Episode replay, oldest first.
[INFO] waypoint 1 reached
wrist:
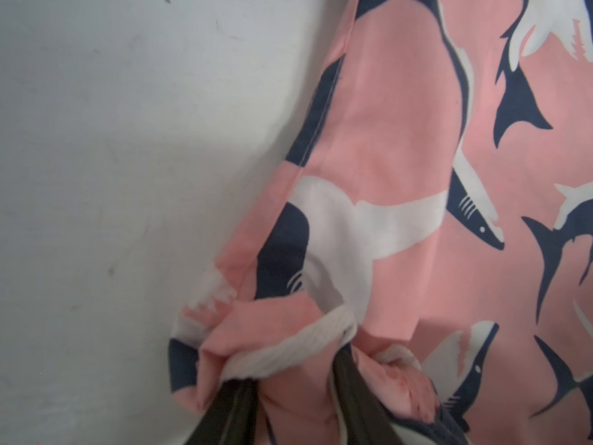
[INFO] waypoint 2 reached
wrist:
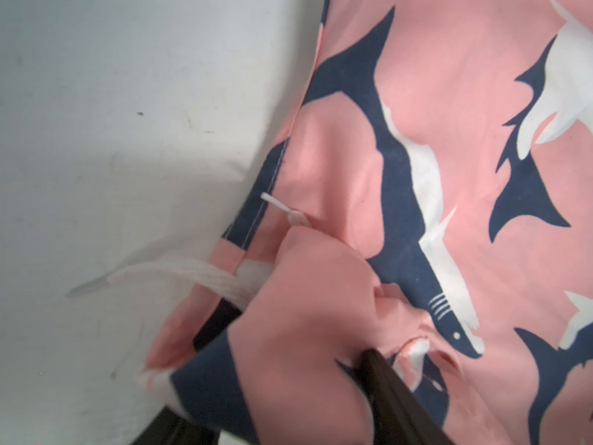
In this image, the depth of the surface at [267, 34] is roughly 3.7 inches.
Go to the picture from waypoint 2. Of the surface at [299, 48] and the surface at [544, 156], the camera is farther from the surface at [544, 156].
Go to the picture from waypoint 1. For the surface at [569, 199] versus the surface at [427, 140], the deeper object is the surface at [569, 199].
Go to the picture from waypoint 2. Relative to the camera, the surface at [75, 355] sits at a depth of 3.2 inches.
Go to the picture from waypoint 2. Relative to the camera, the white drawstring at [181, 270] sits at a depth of 3.5 inches.
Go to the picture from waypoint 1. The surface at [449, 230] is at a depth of 4.8 inches.
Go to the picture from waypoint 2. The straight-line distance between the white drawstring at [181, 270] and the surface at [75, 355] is 1.6 inches.
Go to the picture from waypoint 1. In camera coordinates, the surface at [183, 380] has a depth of 3.1 inches.
